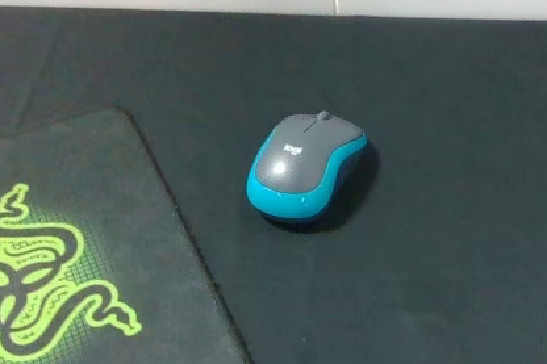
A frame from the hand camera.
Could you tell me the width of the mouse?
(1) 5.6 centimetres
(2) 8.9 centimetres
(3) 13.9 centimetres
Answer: (1)
